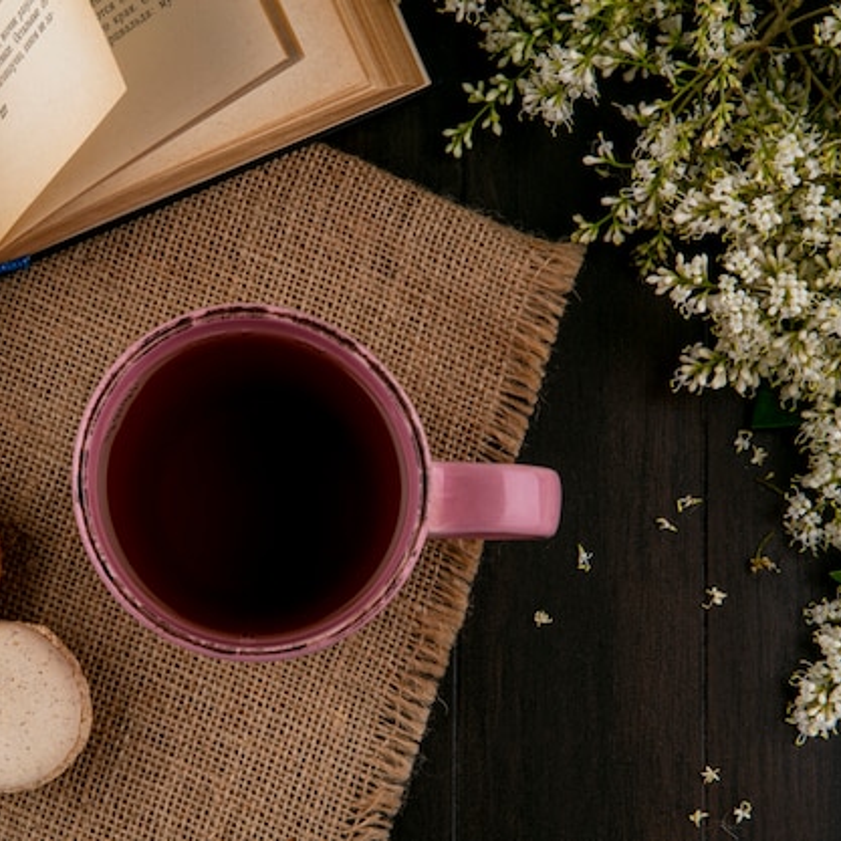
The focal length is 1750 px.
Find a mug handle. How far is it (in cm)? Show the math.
Position in the image: (493, 501)
Edges: (428, 499), (559, 503)
Apparent span = √((559 − 428)² + (503 − 499)²) = 131 px
True span ≈ 3.1 cm
Distance = focal length × true span / apparent span = 1750 × 3.1 / 131 = 41.4 cm
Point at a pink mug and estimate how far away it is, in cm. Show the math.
Position in the image: (271, 483)
Edges: (73, 462), (557, 515)
Apparent span = √((557 − 73)² + (515 − 462)²) = 487 px
True span ≈ 11.7 cm
Distance = focal length × true span / apparent span = 1750 × 11.7 / 487 = 42.0 cm
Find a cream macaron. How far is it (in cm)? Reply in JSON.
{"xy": [7, 706], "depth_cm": 47.0}
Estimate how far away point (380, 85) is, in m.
0.470
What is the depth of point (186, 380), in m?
0.420
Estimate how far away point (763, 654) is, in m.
0.517
